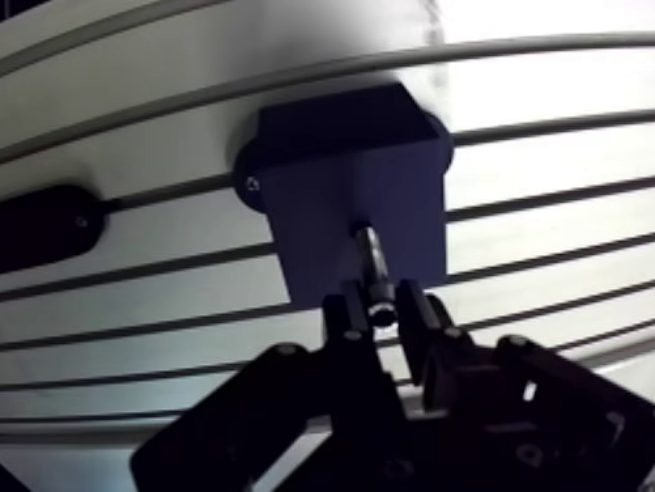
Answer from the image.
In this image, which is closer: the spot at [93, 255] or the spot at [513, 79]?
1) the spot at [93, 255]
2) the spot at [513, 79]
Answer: 2
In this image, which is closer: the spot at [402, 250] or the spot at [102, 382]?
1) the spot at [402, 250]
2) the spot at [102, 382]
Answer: 1
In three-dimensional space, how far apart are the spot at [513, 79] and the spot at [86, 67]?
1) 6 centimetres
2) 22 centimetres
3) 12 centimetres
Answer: 2
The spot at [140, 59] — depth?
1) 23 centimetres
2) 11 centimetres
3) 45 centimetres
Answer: 1
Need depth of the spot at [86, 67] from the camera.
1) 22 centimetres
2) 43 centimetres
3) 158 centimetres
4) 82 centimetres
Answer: 1
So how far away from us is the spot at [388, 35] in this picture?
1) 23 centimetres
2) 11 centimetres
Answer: 1
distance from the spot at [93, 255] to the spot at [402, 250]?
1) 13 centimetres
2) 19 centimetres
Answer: 2
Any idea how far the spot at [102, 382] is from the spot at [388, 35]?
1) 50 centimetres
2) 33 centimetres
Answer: 2
